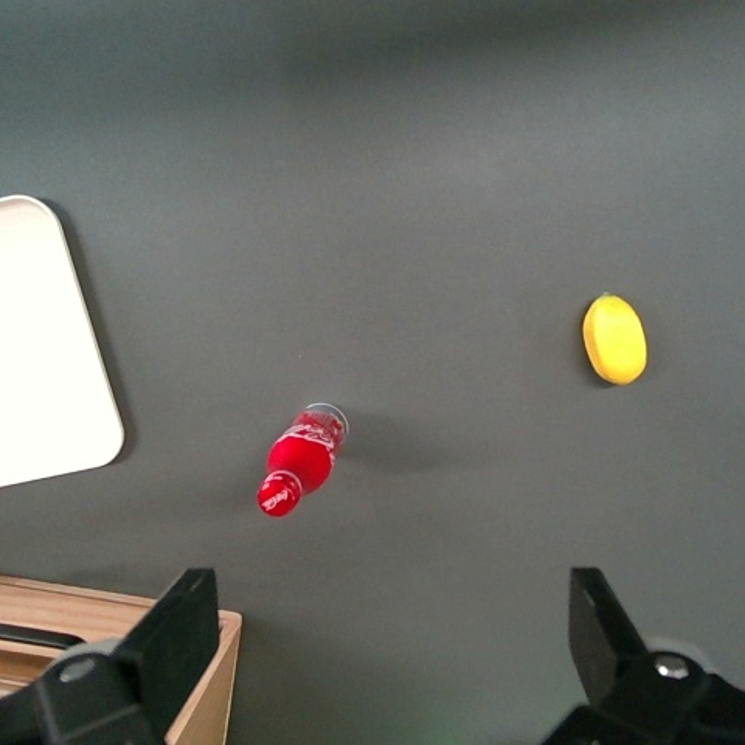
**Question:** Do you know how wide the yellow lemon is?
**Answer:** About 2.2 inches across.

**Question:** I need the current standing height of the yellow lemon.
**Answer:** It stands 1.6 inches high.

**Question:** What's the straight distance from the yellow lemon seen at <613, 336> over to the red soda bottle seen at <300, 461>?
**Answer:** Approximately 11.7 inches.

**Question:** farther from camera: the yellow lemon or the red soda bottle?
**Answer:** Probably the yellow lemon.

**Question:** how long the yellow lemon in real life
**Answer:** I'd guess 3.3 inches.

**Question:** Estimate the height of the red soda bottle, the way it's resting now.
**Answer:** Its top is 7.0 inches up.

